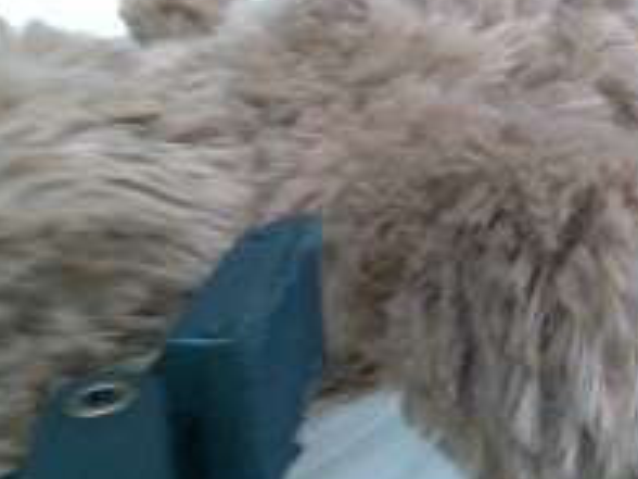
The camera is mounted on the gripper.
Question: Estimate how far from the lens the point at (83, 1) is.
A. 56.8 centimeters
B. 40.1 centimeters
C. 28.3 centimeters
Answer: C

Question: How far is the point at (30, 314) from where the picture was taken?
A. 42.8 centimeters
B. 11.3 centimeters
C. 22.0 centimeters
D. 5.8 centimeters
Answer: B

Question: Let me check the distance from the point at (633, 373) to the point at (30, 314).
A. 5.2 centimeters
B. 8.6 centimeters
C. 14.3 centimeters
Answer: B

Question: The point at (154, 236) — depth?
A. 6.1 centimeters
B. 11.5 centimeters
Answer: B

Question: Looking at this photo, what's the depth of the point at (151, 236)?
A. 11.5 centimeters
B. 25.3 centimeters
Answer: A

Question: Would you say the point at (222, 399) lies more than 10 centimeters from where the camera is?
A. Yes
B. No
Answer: B

